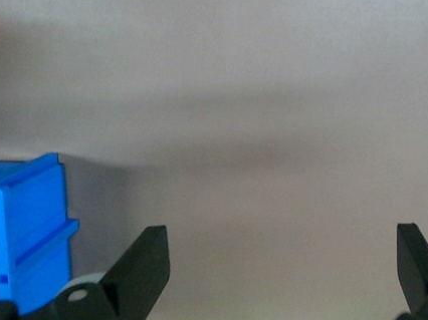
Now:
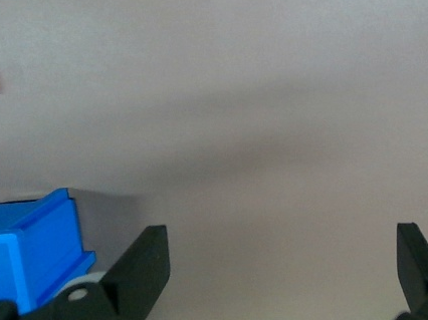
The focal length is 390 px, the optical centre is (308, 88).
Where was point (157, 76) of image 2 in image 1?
[160, 49]
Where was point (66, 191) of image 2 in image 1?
[56, 156]
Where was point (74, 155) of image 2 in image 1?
[69, 121]
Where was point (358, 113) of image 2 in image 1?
[357, 107]
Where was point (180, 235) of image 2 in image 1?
[166, 211]
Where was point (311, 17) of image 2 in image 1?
[321, 6]
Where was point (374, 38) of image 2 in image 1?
[381, 34]
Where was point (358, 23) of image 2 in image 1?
[366, 17]
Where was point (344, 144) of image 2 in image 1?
[340, 137]
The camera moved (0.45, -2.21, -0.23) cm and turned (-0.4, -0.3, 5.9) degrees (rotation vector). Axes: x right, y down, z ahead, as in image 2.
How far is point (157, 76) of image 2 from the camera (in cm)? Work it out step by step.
Same point in image 1: (160, 49)
Lens distortion: small
With the camera's turn undone = (160, 49) rotated by (0.4, 0.3, -5.9) degrees = (159, 62)
Shift in y = 62 − 76 = -14 px
Pixels from centre = 62 − 88 = -26 px
Depth = (focal length × move down − pixels from centre × move ahead) ÷ shift = (390 × (-2.21) − (-26) × (-0.23)) ÷ (-14) = (-861.9 − 5.98) ÷ (-14) = -867.88 ÷ (-14) = 62.0 cm
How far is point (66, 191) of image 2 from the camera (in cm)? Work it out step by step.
Same point in image 1: (56, 156)
Lens distortion: small
With the camera's turn undone = (56, 156) rotated by (0.4, 0.3, -5.9) degrees = (67, 178)
Shift in y = 178 − 191 = -13 px
Pixels from centre = 178 − 88 = 90 px
Depth = (focal length × move down − pixels from centre × move ahead) ÷ shift = (390 × (-2.21) − 90 × (-0.23)) ÷ (-13) = (-861.9 − (-20.7)) ÷ (-13) = -841.2 ÷ (-13) = 64.7 cm
